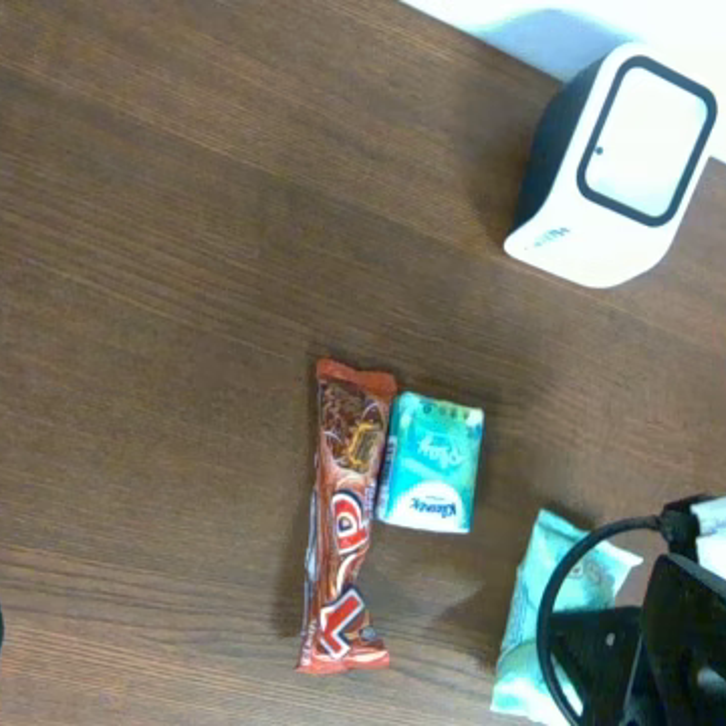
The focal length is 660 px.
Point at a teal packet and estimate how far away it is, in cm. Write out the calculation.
Location: (434, 440)
Edges: (421, 529), (442, 402)
Size in the image = sqrt((442 - 421)^2 + (529 - 402)^2) = 129 px
True size: about 7.4 cm
Depth = focal length * true size / size in the image = 660 * 7.4 / 129 = 37.9 cm
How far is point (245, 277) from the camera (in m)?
0.389
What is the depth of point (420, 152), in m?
0.432
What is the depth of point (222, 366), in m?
0.380
